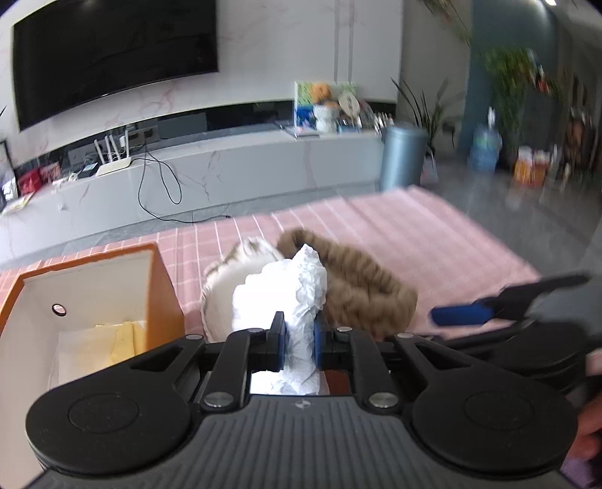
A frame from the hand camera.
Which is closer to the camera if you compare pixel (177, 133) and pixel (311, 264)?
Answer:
Pixel (311, 264).
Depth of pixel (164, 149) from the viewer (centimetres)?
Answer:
134 cm.
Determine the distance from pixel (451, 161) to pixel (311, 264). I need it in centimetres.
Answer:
255 cm.
